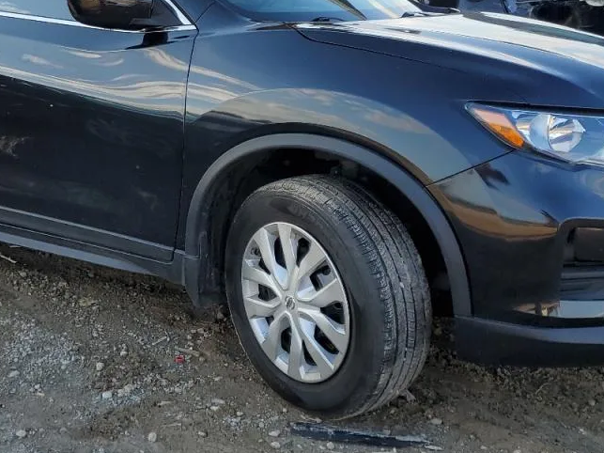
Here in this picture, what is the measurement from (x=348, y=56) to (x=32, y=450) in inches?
59.9

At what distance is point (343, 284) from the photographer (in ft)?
9.00

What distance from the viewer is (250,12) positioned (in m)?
3.07

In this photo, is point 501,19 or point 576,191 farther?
point 501,19

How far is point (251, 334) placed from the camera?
119 inches

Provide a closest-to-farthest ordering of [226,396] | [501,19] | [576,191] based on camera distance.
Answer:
1. [576,191]
2. [226,396]
3. [501,19]

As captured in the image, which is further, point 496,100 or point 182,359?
point 182,359

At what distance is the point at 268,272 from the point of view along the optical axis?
293 cm

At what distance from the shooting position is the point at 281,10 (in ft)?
10.4

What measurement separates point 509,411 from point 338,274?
2.64ft

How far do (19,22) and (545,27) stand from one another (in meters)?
1.99

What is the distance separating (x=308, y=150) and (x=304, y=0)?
0.72 metres

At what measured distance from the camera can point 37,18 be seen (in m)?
3.26

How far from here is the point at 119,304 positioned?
149 inches

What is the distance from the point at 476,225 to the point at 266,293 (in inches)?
28.7

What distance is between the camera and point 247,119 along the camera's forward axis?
2.86 metres

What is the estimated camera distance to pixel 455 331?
2769 millimetres

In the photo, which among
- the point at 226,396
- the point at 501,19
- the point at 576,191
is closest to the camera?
the point at 576,191

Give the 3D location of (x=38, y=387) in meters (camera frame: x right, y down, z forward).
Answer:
(-0.90, 0.55, 3.11)

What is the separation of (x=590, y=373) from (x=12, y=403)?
199cm

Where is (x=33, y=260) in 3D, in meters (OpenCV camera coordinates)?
(-1.26, 0.17, 4.22)

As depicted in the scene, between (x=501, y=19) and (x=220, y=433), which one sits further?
(x=501, y=19)

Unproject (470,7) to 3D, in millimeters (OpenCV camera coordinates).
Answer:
(1317, -1723, 7285)
